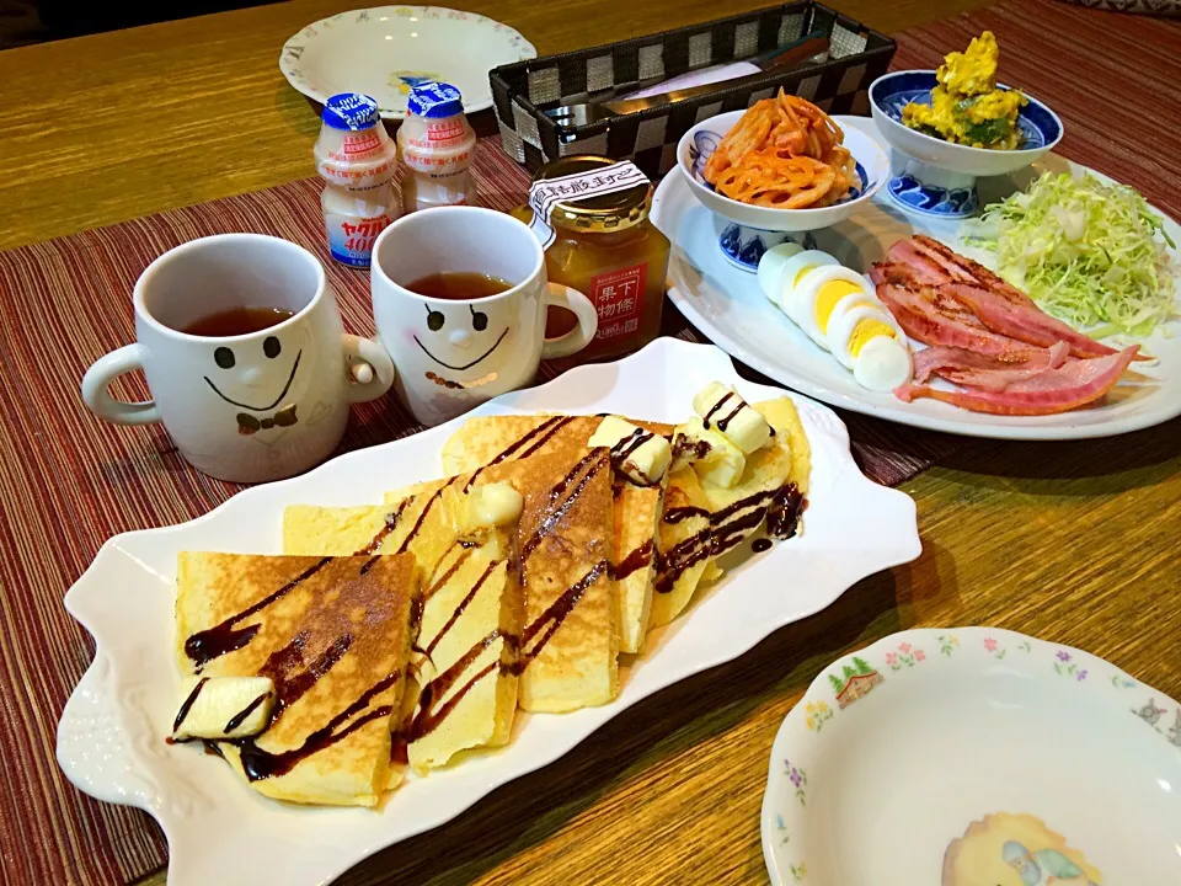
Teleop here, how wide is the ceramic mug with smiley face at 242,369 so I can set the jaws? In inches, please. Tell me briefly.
About 3.5 inches, judging by the image.
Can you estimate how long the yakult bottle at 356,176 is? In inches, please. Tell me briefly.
It's 3.0 inches long.
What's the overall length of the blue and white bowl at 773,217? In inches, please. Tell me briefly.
My estimate is 3.6 inches.
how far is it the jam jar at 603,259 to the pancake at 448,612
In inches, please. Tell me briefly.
That's roughly 6.8 inches.
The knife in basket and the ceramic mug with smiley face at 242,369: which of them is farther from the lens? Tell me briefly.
The knife in basket is farther.
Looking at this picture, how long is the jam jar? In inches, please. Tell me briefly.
Approximately 3.3 inches.
